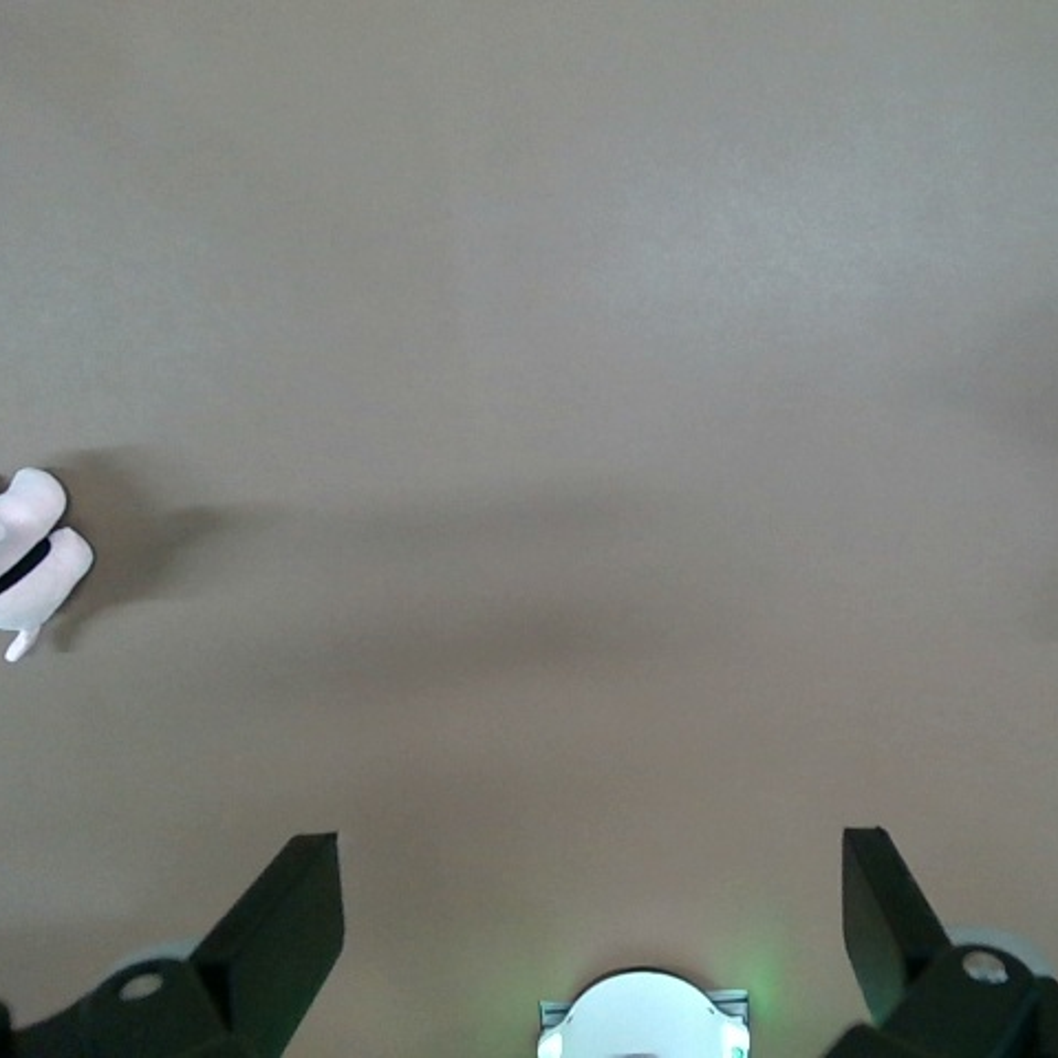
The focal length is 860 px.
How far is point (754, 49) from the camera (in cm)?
60.2
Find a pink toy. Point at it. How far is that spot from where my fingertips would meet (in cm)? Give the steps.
Where the fingertips would meet: at (592, 843), depth ≈ 16.4 cm
Pink toy: at (9, 571), depth ≈ 60.9 cm
Forward = object depth - fingertip depth = 60.9 - 16.4 = 44.5 cm
Right of the fingertips ≈ -45.0 cm
Down from the fingertips ≈ -3.1 cm
Total distance = sqrt(forward^2 + right^2 + down^2) = sqrt(44.5^2 + (-45.0)^2 + (-3.1)^2) = 63.4 cm
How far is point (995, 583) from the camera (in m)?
0.68
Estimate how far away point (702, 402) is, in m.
0.65
